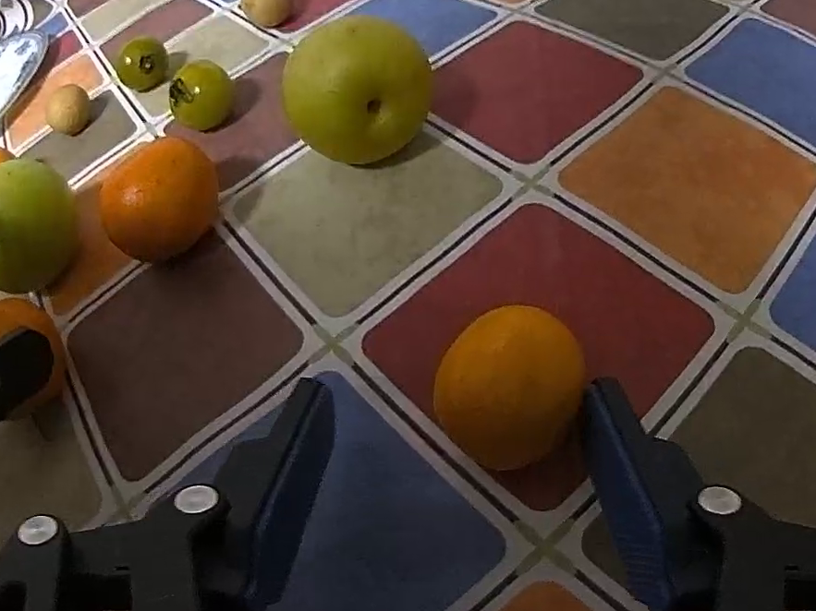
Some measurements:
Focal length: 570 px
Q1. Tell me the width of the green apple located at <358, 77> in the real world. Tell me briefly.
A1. About 4.6 centimetres.

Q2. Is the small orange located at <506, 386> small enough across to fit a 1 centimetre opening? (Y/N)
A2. N

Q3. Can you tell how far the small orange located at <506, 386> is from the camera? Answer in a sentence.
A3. It's 10.8 centimetres away.

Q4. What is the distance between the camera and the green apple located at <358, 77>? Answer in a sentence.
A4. Its depth is about 15.8 centimetres.

